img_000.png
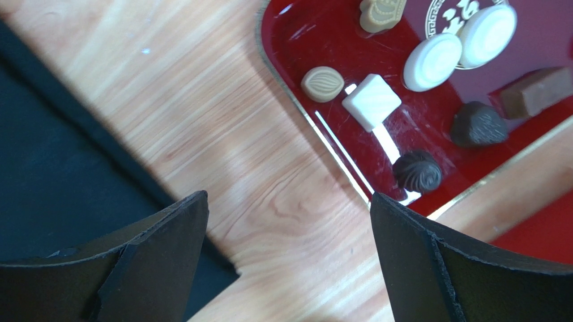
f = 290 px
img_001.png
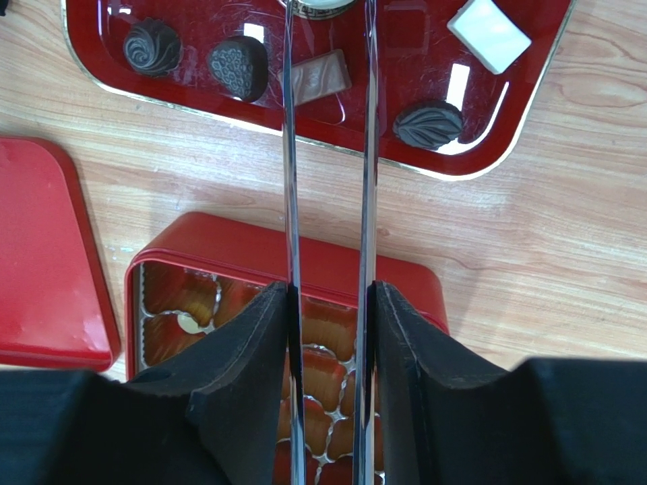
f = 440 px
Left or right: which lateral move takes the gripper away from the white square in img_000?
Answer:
left
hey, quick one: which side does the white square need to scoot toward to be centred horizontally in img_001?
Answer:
left
